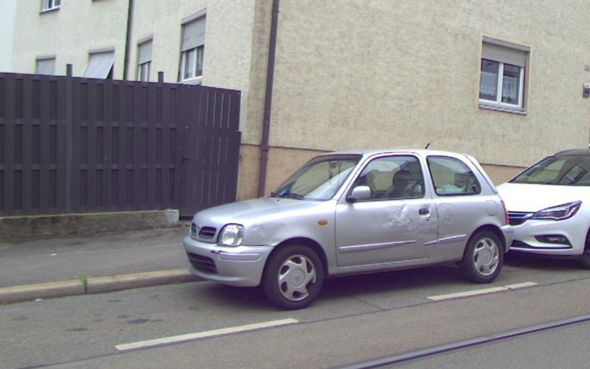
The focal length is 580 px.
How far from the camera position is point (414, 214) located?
19.2ft

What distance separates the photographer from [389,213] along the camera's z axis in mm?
5717

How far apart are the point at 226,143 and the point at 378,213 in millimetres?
4016

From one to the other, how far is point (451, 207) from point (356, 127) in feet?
14.1

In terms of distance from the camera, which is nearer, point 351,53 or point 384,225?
point 384,225

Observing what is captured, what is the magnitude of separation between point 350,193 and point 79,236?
3.93 metres

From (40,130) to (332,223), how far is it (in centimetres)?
455

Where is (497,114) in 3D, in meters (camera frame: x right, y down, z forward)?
(4.18, -1.39, 11.98)

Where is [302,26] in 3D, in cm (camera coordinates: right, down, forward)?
(13, -251, 950)

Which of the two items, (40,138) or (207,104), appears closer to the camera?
(40,138)

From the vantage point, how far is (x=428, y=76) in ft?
36.1

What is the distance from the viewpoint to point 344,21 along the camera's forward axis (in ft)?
32.5

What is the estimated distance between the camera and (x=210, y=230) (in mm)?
5287

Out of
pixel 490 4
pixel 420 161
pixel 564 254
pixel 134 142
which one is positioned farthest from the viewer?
pixel 490 4

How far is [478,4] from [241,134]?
5821mm

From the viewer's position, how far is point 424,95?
10.9 meters

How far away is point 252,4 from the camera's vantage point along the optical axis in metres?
9.02

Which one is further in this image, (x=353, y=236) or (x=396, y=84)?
(x=396, y=84)

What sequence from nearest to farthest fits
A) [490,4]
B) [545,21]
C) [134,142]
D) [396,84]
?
[134,142], [396,84], [490,4], [545,21]

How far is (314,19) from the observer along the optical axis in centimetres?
959

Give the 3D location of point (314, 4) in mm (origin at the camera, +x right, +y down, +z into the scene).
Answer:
(333, -2892, 9567)

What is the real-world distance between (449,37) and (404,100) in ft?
5.47

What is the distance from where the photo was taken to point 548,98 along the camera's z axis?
12.8 m
